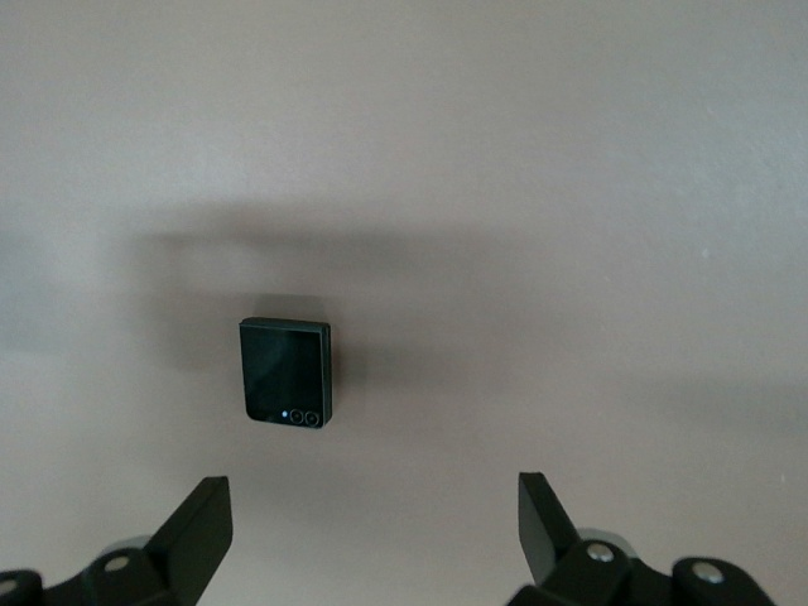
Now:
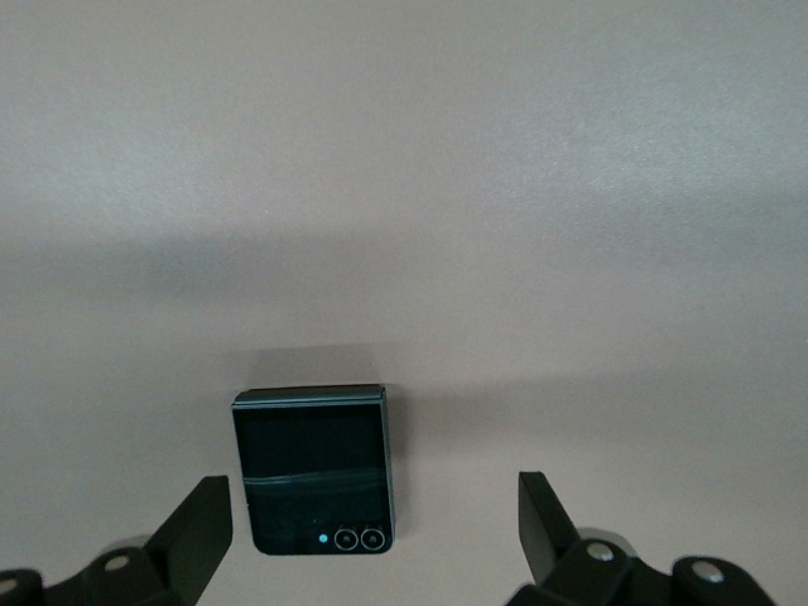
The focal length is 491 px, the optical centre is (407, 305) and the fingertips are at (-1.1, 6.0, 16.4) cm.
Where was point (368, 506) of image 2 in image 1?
[311, 397]
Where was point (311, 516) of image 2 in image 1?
[279, 399]
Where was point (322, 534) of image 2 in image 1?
[284, 411]
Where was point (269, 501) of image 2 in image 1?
[256, 384]
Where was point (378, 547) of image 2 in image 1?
[314, 424]
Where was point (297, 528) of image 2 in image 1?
[270, 404]
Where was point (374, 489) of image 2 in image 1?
[315, 386]
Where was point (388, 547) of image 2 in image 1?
[320, 425]
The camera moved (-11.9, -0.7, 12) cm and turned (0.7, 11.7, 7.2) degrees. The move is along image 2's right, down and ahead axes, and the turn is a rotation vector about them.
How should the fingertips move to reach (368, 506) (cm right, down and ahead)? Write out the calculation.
Match in image 1: (311, 397)
Lens distortion: small
Without the rotation = (311, 397) rotated by (-0.7, -11.7, -7.2) degrees = (215, 428)
Parallax in x = 215 − 368 = -153 px
Pixels from centre = 215 − 407 = -192 px
Depth = (focal length × move right − pixels from centre × move ahead) ÷ parallax = (491 × (-11.9) − (-192) × 12) ÷ (-153) = (-5842.9 − (-2304)) ÷ (-153) = -3538.9 ÷ (-153) = 23.1 cm
Right of the camera ≈ -1.9 cm
Down from the camera ≈ 9.6 cm
Offset = (right, down, depth) − fingertips = (-1.9, 9.6, 23.1) − (-1.1, 6.0, 16.4) = (-0.8, 3.6, 6.7) cm
If I closed now, would that point be between the fingertips? no
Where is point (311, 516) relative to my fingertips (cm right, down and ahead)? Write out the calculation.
Match in image 1: (279, 399)
Lens distortion: small
Without the rotation = (279, 399) rotated by (-0.7, -11.7, -7.2) degrees = (179, 436)
Parallax in x = 179 − 311 = -132 px
Pixels from centre = 179 − 407 = -228 px
Depth = (focal length × move right − pixels from centre × move ahead) ÷ parallax = (491 × (-11.9) − (-228) × 12) ÷ (-132) = (-5842.9 − (-2736)) ÷ (-132) = -3106.9 ÷ (-132) = 23.5 cm
Right of the camera = (x − centre x) × depth ÷ focal length = (311 − 407) × 23.5 ÷ 491 = -4.6 cm
Down from the camera = (y − centre y) × depth ÷ focal length = (516 − 305) × 23.5 ÷ 491 = 10.1 cm
Offset = (right, down, depth) − fingertips = (-4.6, 10.1, 23.5) − (-1.1, 6.0, 16.4) = (-3.5, 4.1, 7.1) cm
If I closed now, would that point be between the fingertips? no
